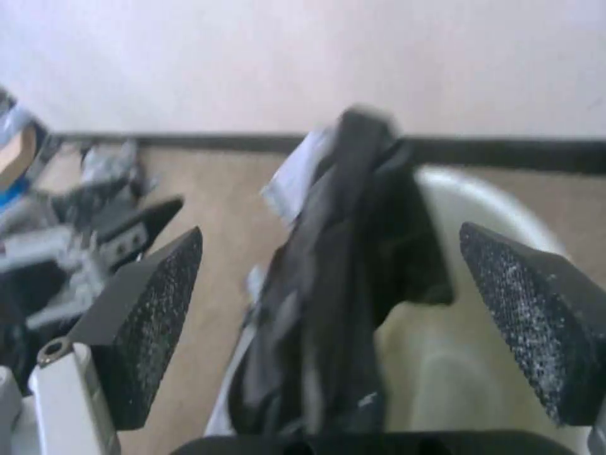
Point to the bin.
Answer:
(435, 380)

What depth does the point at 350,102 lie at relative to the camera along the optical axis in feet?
2.017

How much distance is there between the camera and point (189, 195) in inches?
36.02

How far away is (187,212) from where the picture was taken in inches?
34.91

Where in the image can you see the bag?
(341, 271)

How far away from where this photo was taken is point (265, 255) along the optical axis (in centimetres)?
71.4
